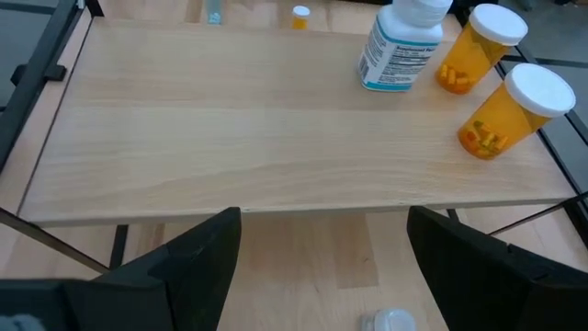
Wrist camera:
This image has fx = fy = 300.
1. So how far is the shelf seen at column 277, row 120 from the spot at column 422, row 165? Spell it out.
Twelve centimetres.
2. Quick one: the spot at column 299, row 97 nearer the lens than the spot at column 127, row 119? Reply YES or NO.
NO.
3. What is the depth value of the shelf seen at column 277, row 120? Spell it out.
Twenty-three centimetres.
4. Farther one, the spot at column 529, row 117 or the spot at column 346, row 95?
The spot at column 346, row 95.
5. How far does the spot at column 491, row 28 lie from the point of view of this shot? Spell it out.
Twenty-three centimetres.
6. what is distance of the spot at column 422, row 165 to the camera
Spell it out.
Twenty-three centimetres.
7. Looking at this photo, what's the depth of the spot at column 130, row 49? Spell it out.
Twenty-five centimetres.
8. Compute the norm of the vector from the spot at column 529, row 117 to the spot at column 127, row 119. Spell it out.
Twenty-eight centimetres.
